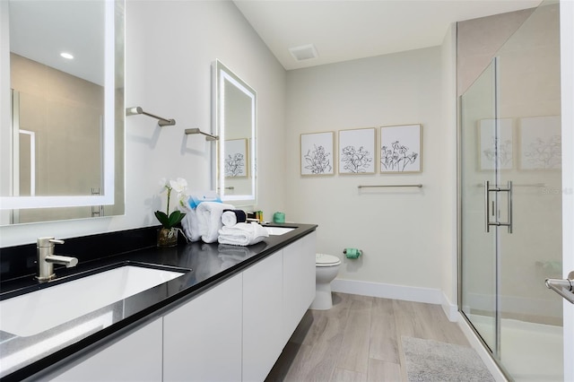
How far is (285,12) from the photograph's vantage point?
2150mm

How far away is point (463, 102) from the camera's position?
2.24m

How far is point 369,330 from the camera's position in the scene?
2145 mm

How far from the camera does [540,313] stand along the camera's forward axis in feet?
4.33

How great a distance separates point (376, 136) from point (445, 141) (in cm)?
63

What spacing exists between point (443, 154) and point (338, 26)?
1493 millimetres

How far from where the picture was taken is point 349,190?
9.61ft

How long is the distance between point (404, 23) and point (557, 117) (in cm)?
167

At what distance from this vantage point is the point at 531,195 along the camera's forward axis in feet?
4.48

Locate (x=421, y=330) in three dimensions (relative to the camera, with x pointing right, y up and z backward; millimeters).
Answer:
(1053, -1095, -2152)

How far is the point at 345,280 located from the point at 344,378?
1.38m

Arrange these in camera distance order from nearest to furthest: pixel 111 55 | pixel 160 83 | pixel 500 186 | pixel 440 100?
1. pixel 111 55
2. pixel 160 83
3. pixel 500 186
4. pixel 440 100

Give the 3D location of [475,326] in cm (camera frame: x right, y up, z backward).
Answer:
(138, -99, -200)

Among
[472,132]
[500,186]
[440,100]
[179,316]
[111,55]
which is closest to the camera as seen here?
[179,316]

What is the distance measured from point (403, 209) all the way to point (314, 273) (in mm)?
1217

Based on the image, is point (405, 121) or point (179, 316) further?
point (405, 121)

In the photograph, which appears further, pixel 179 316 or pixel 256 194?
pixel 256 194

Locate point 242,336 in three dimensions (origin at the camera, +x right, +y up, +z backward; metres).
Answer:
(-0.17, -0.57, -1.07)

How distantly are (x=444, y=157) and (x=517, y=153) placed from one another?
1.07 meters

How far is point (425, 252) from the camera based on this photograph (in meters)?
2.70

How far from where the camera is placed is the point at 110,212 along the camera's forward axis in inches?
43.6

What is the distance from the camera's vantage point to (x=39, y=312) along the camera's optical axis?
0.74 meters
